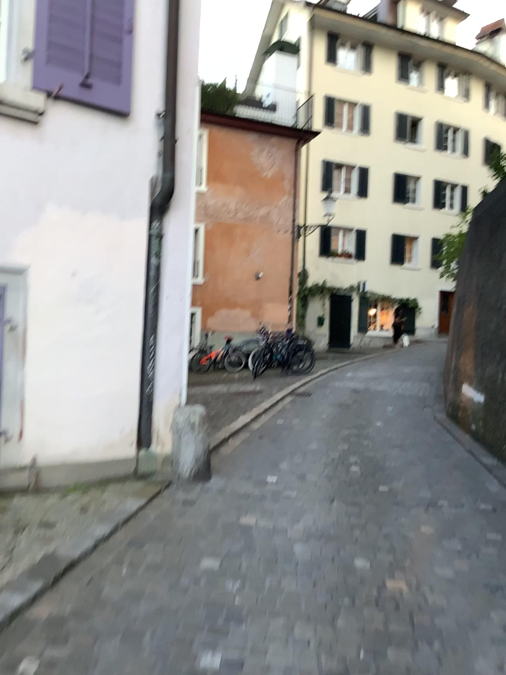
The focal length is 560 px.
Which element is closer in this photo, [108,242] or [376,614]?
[376,614]

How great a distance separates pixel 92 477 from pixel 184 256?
175cm

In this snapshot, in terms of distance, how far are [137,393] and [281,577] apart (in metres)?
1.83

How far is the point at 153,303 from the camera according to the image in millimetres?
4227

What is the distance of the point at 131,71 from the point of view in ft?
13.3

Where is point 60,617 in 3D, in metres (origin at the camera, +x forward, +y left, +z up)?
(2.30, 0.78, -1.17)

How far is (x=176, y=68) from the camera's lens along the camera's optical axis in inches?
169

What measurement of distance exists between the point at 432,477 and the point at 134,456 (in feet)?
7.98

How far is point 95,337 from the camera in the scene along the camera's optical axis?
3.92 m

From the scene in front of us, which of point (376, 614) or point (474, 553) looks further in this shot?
point (474, 553)

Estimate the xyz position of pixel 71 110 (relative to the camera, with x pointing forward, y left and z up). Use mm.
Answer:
(3820, 1229, 1490)

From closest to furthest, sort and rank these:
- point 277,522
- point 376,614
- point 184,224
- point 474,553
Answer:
point 376,614, point 474,553, point 277,522, point 184,224

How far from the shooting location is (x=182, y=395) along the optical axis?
171 inches

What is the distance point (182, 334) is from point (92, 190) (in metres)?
1.23

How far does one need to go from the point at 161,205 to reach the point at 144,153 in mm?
395

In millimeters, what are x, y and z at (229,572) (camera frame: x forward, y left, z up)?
(2814, 114, -1211)

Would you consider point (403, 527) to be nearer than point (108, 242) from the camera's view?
Yes

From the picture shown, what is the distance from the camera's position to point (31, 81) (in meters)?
3.65

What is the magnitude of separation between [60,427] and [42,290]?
3.03 ft

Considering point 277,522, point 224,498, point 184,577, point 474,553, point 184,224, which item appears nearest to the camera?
point 184,577

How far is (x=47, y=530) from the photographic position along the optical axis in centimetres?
310

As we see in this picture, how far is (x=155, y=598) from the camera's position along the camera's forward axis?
98.2 inches

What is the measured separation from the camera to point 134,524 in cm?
331
